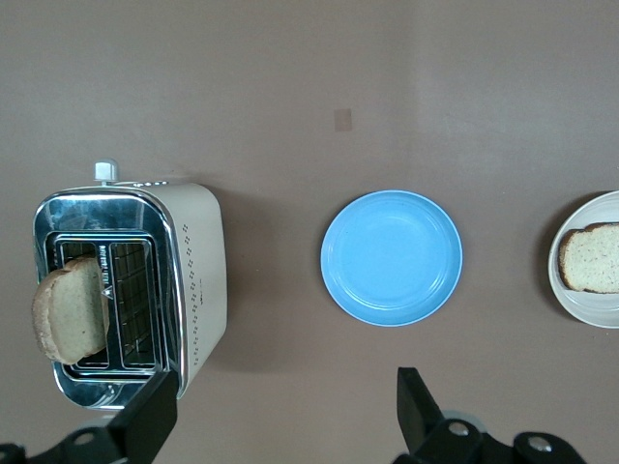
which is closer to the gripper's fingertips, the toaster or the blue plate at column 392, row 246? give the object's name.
the toaster
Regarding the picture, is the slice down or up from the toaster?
down
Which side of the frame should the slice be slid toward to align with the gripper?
right
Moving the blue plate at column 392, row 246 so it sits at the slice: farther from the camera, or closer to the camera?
closer
